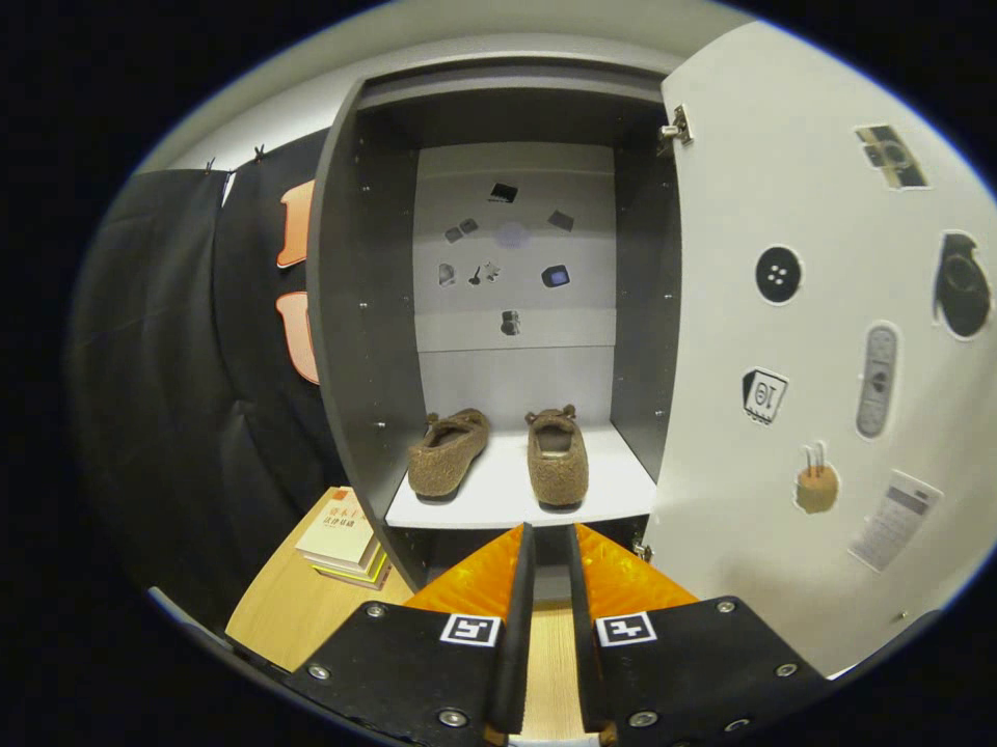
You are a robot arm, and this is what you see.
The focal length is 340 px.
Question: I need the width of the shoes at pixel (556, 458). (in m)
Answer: 0.074

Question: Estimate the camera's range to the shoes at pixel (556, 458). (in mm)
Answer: 397

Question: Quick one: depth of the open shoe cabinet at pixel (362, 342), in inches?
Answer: 14.7

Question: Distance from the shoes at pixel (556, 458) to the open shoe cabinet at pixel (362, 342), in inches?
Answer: 11.3

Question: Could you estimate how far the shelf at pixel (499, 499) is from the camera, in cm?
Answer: 42.6

